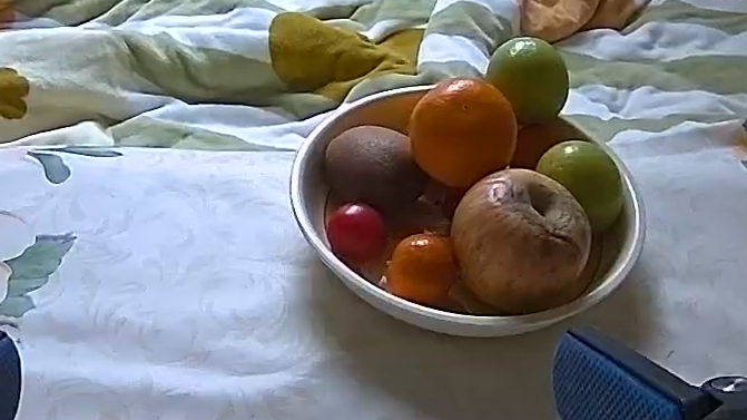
Is the arm less likely to bump nearby things while moving the wrinkled brown apple than while moving the small orange fruit near (421,266)?

no

Would the small orange fruit near (421,266) slide through a gap that the wrinkled brown apple only barely fits through?

yes

From the camera's view, is it untrue that the red tomato near (355,231) is not to the right of the wrinkled brown apple?

no

A guess about which side of the wrinkled brown apple the red tomato near (355,231) is on turned out correct. Which side was guessed, left or right?

left

